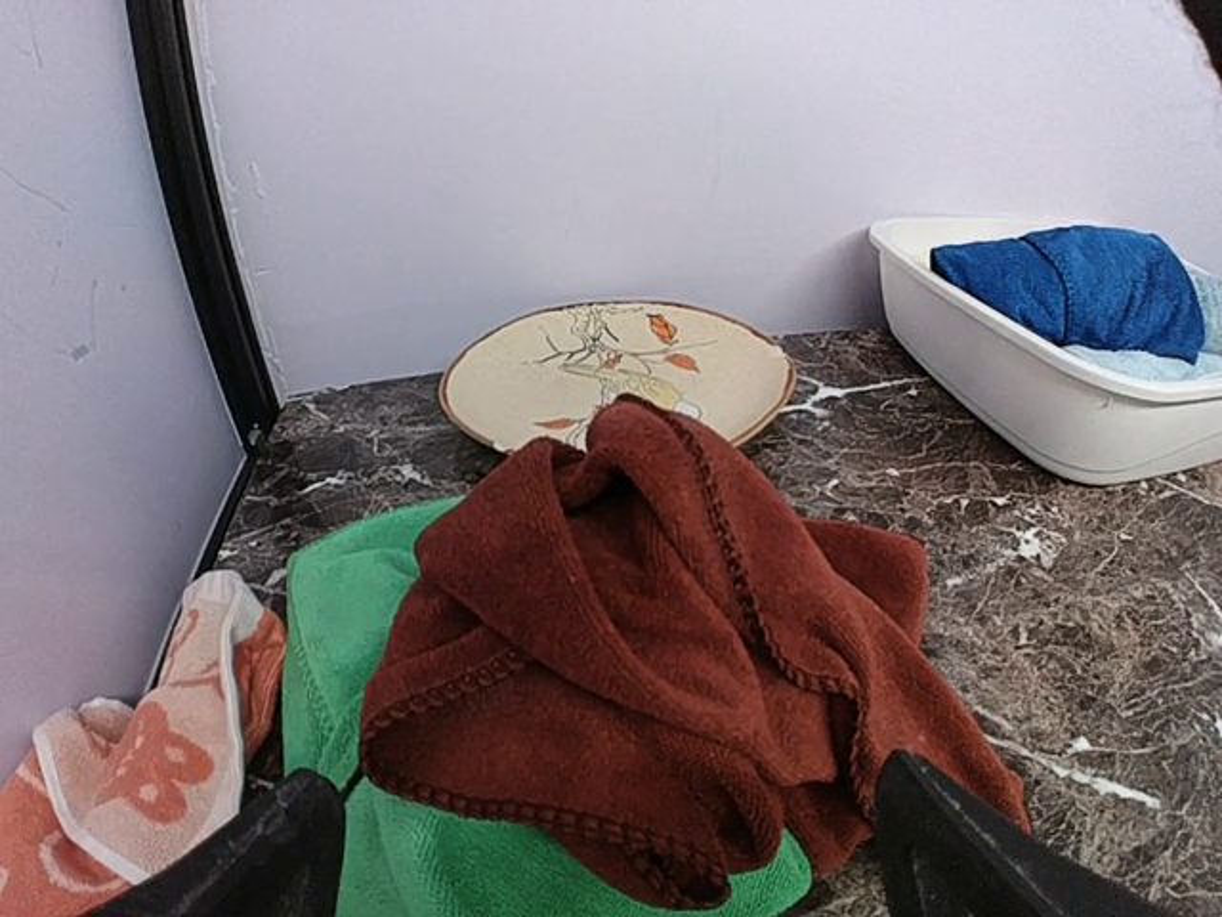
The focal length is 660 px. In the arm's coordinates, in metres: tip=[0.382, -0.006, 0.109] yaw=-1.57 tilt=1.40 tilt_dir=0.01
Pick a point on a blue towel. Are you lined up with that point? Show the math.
Blue towel: pixel (1096, 287)
Spot straight below the gripper: (617, 891)
Gap right in the picture ≈ 0.278 m
Gap up in the picture ≈ 0.244 m
Picture right, in the arm's axes = (cos(yaw), sin(yaw)) = (cos(-1.57), sin(-1.57)) = (0.001, -1.000)
Picture up, in the arm's axes = (-sin(yaw), cos(yaw)) = (1.000, 0.001)
Move = gap right × picture right + gap up × picture up = 0.278 × (0.001, -1.000) + 0.244 × (1.000, 0.001) = (0.244, -0.278) m
Target = tip + move = (0.382, -0.006) + (0.244, -0.278) = (0.626, -0.284) m
Distance to move = √(0.244² + (-0.278)²) = 0.370 m
Lined up (within 0.02 m)? 0.370 ≥ 0.02, so no
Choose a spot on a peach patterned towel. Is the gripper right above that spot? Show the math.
Peach patterned towel: pixel (121, 788)
Spot straight below the gripper: (617, 891)
Gap right in the picture ≈ -0.173 m
Gap up in the picture ≈ 0.029 m
Picture right, in the arm's axes = (cos(yaw), sin(yaw)) = (cos(-1.57), sin(-1.57)) = (0.001, -1.000)
Picture up, in the arm's axes = (-sin(yaw), cos(yaw)) = (1.000, 0.001)
Move = gap right × picture right + gap up × picture up = -0.173 × (0.001, -1.000) + 0.029 × (1.000, 0.001) = (0.029, 0.173) m
Target = tip + move = (0.382, -0.006) + (0.029, 0.173) = (0.411, 0.167) m
Distance to move = √(0.029² + 0.173²) = 0.175 m
Lined up (within 0.02 m)? 0.175 ≥ 0.02, so no
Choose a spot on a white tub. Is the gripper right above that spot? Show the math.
White tub: pixel (1096, 425)
Spot straight below the gripper: (617, 891)
Gap right in the picture ≈ 0.244 m
Gap up in the picture ≈ 0.180 m
Picture right, in the arm's axes = (cos(yaw), sin(yaw)) = (cos(-1.57), sin(-1.57)) = (0.001, -1.000)
Picture up, in the arm's axes = (-sin(yaw), cos(yaw)) = (1.000, 0.001)
Move = gap right × picture right + gap up × picture up = 0.244 × (0.001, -1.000) + 0.180 × (1.000, 0.001) = (0.180, -0.244) m
Target = tip + move = (0.382, -0.006) + (0.180, -0.244) = (0.562, -0.250) m
Distance to move = √(0.180² + (-0.244)²) = 0.303 m
Lined up (within 0.02 m)? 0.303 ≥ 0.02, so no
